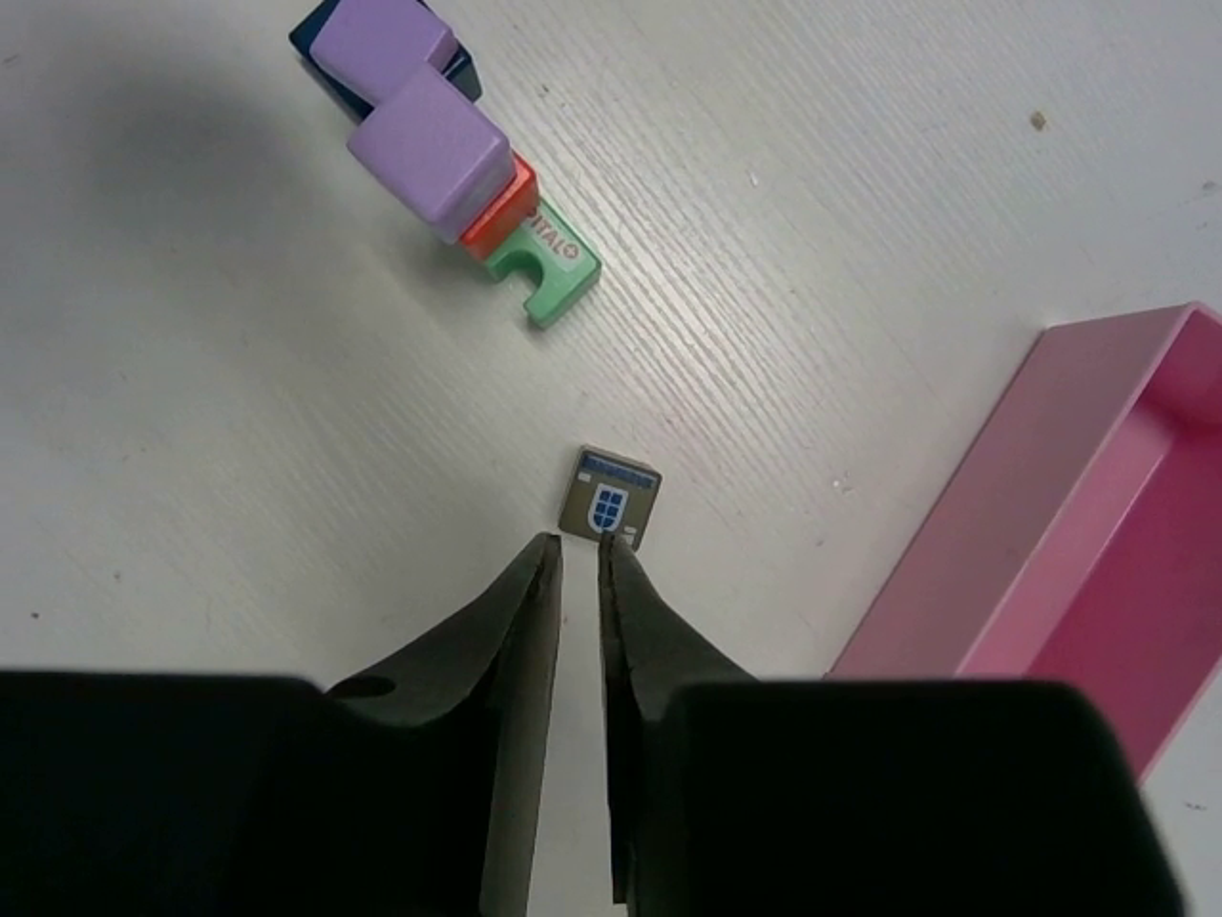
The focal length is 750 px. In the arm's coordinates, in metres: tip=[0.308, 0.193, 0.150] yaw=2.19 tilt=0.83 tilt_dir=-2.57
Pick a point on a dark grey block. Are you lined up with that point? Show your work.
Dark grey block: at (617, 495)
Where the gripper would land if lowered straight down: (577, 500)
Offset right in the picture ≈ 0.015 m
Offset up in the picture ≈ 0.002 m
Picture right, in the arm's axes = (cos(yaw), sin(yaw)) = (cos(2.19), sin(2.19)) = (-0.580, 0.814)
Picture up, in the arm's axes = (-sin(yaw), cos(yaw)) = (-0.814, -0.580)
Move = offset right * picture right + offset up * picture up = 0.015 * (-0.580, 0.814) + 0.002 * (-0.814, -0.580) = (-0.010, 0.011) m
New position = tip + move = (0.308, 0.193) + (-0.010, 0.011) = (0.298, 0.204) m
Length of the move = sqrt((-0.010)^2 + 0.011^2) = 0.015 m
Lined up (within 0.02 m)? 0.015 < 0.02, so yes
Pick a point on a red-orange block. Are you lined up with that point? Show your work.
Red-orange block: at (501, 207)
Where the gripper would land if lowered straight down: (577, 500)
Offset right in the picture ≈ -0.023 m
Offset up in the picture ≈ 0.089 m
Picture right, in the arm's axes = (cos(yaw), sin(yaw)) = (cos(2.19), sin(2.19)) = (-0.580, 0.814)
Picture up, in the arm's axes = (-sin(yaw), cos(yaw)) = (-0.814, -0.580)
Move = offset right * picture right + offset up * picture up = -0.023 * (-0.580, 0.814) + 0.089 * (-0.814, -0.580) = (-0.059, -0.070) m
New position = tip + move = (0.308, 0.193) + (-0.059, -0.070) = (0.249, 0.123) m
Length of the move = sqrt((-0.059)^2 + (-0.070)^2) = 0.092 m
Lined up (within 0.02 m)? 0.092 >= 0.02, so no
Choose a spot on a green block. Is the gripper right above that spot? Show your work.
Green block: at (547, 272)
Where the gripper would land if lowered straight down: (577, 500)
Offset right in the picture ≈ -0.010 m
Offset up in the picture ≈ 0.077 m
Picture right, in the arm's axes = (cos(yaw), sin(yaw)) = (cos(2.19), sin(2.19)) = (-0.580, 0.814)
Picture up, in the arm's axes = (-sin(yaw), cos(yaw)) = (-0.814, -0.580)
Move = offset right * picture right + offset up * picture up = -0.010 * (-0.580, 0.814) + 0.077 * (-0.814, -0.580) = (-0.057, -0.053) m
New position = tip + move = (0.308, 0.193) + (-0.057, -0.053) = (0.251, 0.140) m
Length of the move = sqrt((-0.057)^2 + (-0.053)^2) = 0.078 m
Lined up (within 0.02 m)? 0.078 >= 0.02, so no
